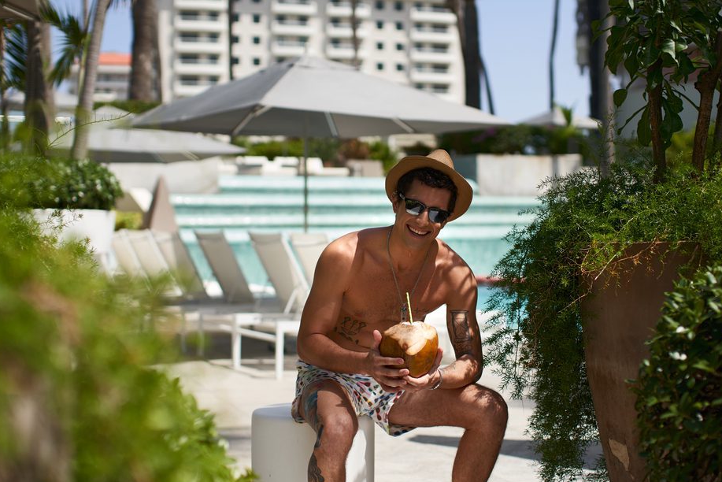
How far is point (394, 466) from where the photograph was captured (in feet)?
14.8

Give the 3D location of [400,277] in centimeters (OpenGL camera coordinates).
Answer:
(14, -13, -342)

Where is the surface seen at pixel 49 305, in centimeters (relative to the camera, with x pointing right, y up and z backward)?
(-36, -8, -108)

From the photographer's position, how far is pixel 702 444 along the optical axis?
215cm

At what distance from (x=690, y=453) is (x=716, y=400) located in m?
0.22

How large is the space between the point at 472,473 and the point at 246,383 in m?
3.86

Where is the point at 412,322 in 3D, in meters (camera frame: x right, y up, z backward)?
(0.18, -0.27, -3.13)

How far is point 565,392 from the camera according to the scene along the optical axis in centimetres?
311

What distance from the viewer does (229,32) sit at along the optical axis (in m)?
41.4

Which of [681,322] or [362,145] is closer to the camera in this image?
[681,322]

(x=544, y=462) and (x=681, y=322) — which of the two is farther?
(x=544, y=462)

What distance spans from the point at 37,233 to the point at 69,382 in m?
1.13

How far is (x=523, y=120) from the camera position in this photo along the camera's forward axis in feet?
91.0

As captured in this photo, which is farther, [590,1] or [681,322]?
[590,1]

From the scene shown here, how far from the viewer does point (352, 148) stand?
1090 inches

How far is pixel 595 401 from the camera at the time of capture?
2.94 m

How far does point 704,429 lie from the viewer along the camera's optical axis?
6.91 feet

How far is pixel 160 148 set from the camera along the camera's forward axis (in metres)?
12.4

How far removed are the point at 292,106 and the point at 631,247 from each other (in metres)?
5.59

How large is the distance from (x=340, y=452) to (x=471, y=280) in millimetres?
862

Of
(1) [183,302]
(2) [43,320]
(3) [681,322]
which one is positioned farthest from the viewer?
(1) [183,302]

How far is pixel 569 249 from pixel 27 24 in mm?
6605

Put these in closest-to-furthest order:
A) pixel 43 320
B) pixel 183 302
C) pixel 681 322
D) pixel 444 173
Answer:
pixel 43 320, pixel 681 322, pixel 444 173, pixel 183 302
